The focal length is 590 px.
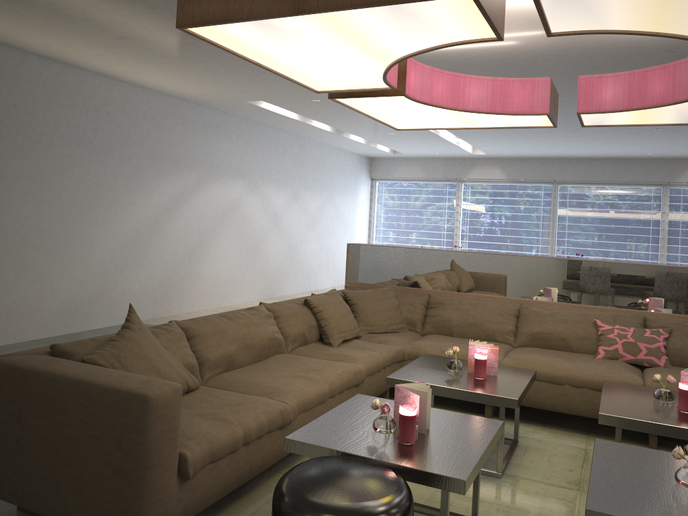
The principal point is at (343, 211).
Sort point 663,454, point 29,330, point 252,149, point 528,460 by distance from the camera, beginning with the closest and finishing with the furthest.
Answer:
point 663,454, point 528,460, point 29,330, point 252,149

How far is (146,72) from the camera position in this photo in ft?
18.4

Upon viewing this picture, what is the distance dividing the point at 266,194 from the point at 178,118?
208 centimetres

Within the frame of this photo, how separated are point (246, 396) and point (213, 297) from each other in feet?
16.8

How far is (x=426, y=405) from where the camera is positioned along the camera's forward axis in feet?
7.34

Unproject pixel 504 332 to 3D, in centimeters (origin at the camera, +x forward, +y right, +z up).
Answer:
(417, 113, -85)

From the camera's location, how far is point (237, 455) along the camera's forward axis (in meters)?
2.30

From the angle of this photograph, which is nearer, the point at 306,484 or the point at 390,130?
the point at 306,484

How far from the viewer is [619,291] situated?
4.18 metres

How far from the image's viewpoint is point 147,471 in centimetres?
187

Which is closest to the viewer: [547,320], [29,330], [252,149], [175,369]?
[175,369]

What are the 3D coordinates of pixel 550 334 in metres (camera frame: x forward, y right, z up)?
(4.00, 1.39, -0.83)

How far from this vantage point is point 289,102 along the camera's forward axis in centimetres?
670

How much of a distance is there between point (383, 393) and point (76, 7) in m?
3.25

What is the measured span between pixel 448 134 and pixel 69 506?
778 cm

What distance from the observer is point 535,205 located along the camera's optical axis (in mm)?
10813

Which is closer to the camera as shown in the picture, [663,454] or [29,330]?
[663,454]

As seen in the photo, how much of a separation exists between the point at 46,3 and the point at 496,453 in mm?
3855

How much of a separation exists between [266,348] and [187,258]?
13.3 feet

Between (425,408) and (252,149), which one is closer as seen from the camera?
(425,408)

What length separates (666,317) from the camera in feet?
13.3

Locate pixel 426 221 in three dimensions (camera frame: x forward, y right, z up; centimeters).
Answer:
(1168, 162, -20)

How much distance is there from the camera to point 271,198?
871 centimetres
